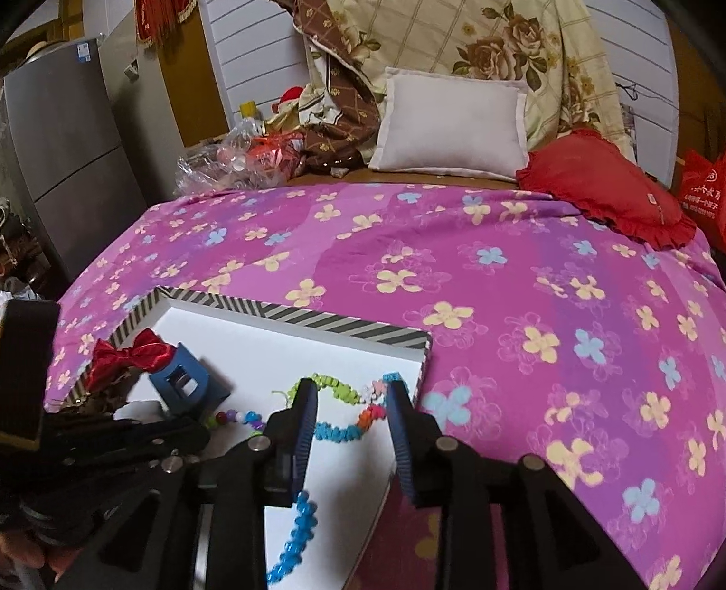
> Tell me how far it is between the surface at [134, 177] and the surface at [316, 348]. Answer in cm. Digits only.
149.5
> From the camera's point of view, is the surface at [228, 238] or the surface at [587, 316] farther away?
surface at [228, 238]
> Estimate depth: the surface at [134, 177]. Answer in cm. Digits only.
103.1
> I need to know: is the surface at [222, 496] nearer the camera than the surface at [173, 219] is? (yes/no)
yes
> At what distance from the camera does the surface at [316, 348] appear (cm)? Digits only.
24.1
